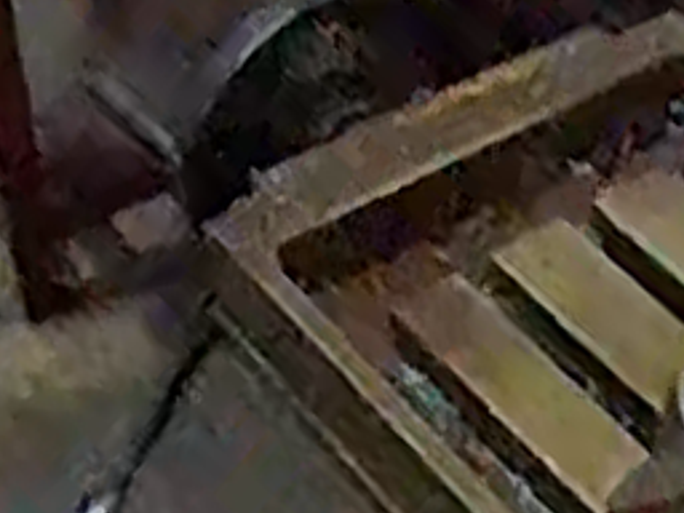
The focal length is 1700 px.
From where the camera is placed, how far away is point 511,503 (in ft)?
1.952

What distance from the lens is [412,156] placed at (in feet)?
2.175

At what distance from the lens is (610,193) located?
0.683 metres

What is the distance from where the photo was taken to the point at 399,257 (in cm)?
67.0

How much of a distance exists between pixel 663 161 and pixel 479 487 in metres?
0.181

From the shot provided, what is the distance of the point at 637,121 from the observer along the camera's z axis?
69.9 cm

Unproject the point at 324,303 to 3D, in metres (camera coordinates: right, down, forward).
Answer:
(-0.006, 0.018, 0.660)

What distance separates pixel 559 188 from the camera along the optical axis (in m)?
0.690

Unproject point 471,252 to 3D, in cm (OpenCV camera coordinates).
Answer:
(5.2, -0.2, 68.0)

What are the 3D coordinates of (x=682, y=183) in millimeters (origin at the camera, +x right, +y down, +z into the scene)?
(142, -31, 699)

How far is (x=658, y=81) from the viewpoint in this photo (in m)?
0.708

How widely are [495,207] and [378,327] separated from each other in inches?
2.67

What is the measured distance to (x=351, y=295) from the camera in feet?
2.177

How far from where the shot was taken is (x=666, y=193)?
694 mm
